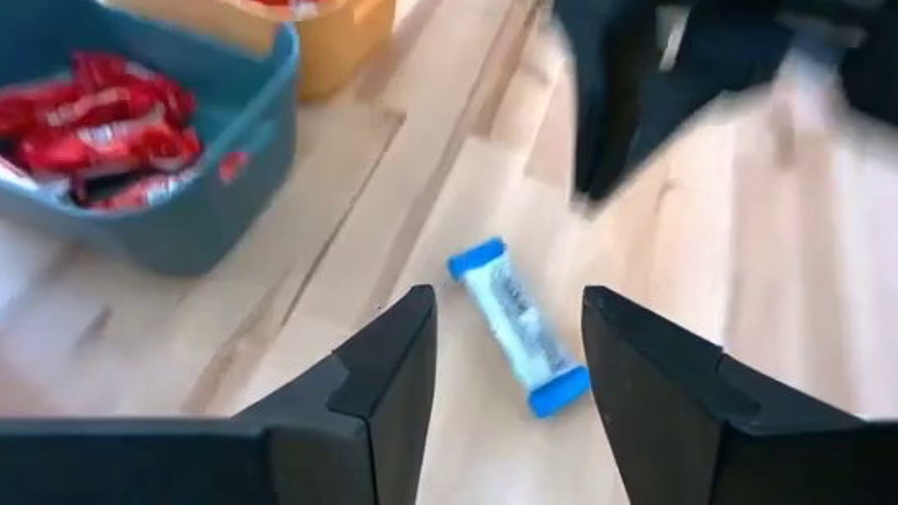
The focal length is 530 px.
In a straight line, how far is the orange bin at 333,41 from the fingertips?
Roughly 25.3 centimetres.
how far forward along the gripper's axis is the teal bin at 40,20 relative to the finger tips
Roughly 24.6 centimetres.
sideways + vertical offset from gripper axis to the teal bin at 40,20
Left by 27.1 centimetres, then up by 5.9 centimetres.
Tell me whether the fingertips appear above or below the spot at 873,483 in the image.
Above.
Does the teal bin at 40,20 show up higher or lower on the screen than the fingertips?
Higher.
